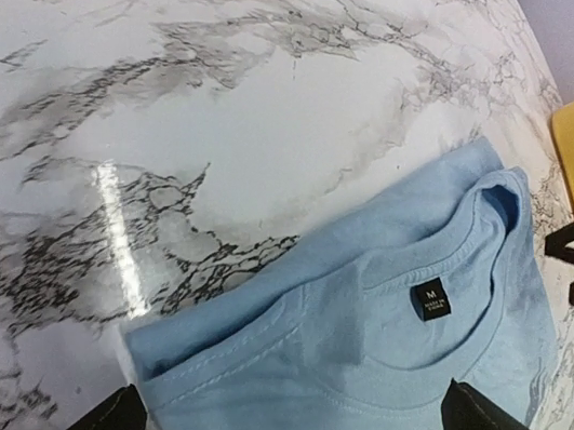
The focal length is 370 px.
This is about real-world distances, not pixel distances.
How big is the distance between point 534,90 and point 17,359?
0.54 metres

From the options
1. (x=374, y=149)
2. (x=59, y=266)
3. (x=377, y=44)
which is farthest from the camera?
(x=377, y=44)

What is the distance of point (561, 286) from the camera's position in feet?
1.03

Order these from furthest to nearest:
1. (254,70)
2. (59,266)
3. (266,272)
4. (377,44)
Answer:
(377,44)
(254,70)
(266,272)
(59,266)

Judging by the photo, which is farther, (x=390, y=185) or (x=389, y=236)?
(x=390, y=185)

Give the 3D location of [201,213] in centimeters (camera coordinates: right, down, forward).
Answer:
(-3.3, -0.1, 13.9)

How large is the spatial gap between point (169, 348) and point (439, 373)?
145mm

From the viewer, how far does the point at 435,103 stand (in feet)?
0.77

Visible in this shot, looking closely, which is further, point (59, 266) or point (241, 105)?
point (241, 105)

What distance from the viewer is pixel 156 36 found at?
0.14 metres

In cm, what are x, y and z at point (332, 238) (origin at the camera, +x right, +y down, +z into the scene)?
(2.0, 1.0, 15.7)

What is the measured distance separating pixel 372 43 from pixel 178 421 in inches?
9.08

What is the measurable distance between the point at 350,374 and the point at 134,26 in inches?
7.17

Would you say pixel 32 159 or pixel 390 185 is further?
pixel 390 185

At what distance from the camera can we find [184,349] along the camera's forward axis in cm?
12.2

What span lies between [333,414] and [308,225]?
86mm

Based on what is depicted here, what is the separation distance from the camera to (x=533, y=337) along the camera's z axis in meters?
0.23

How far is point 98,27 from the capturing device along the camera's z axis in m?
0.13

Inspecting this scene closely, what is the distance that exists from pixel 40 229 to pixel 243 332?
0.274ft

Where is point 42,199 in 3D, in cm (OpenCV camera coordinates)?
(-8.7, -0.6, 11.0)

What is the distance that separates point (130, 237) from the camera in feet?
0.41

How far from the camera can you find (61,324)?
0.10 m

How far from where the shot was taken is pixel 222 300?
0.13 meters
